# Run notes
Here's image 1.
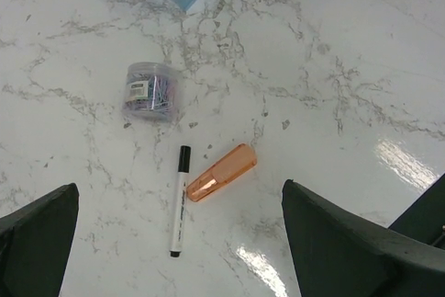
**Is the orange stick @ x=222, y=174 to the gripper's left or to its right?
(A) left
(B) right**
(B) right

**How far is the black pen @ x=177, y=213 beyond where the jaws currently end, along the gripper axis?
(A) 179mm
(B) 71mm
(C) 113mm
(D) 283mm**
(C) 113mm

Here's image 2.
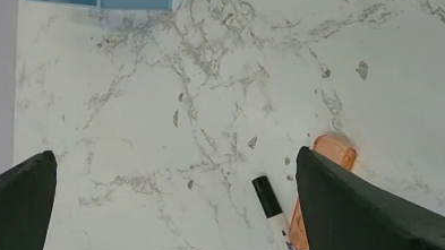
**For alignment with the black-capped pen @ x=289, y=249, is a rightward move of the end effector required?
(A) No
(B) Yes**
(B) Yes

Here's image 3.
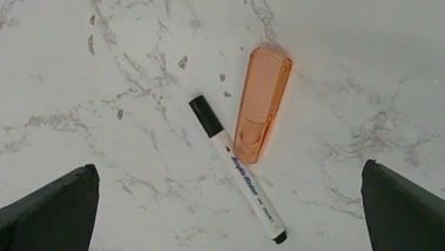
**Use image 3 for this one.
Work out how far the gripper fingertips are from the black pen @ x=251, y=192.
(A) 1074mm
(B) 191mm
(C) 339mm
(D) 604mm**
(B) 191mm

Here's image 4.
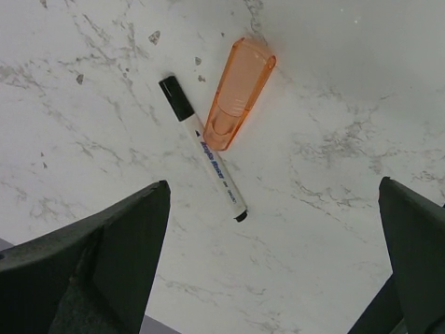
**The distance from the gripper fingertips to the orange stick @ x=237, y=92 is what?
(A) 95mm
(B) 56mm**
(A) 95mm

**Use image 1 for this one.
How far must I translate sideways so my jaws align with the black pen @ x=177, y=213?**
Left: 3mm.

